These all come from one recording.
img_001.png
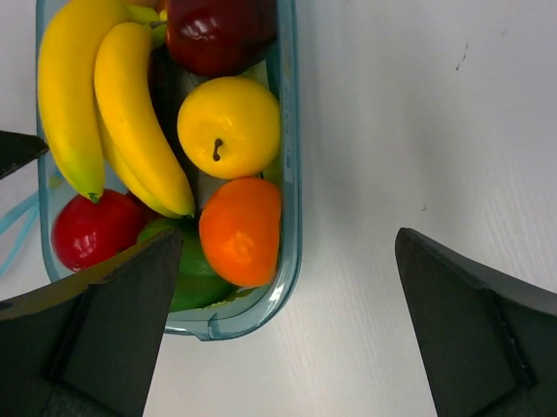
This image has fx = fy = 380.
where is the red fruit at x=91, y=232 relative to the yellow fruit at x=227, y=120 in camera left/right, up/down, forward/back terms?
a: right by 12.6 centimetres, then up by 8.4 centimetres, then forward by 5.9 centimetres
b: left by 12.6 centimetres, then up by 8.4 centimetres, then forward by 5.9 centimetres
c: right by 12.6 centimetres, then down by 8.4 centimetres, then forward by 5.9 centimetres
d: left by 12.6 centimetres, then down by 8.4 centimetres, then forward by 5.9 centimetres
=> d
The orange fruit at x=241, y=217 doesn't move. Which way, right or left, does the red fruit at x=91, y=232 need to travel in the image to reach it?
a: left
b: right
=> b
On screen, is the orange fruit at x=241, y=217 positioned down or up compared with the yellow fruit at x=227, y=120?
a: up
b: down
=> b
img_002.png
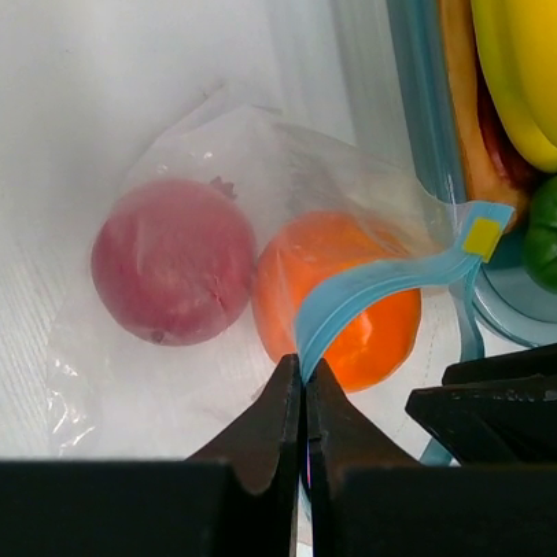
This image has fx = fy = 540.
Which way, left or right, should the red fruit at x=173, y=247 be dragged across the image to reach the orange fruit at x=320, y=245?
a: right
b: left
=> a
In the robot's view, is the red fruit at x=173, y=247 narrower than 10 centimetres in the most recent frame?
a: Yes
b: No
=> a
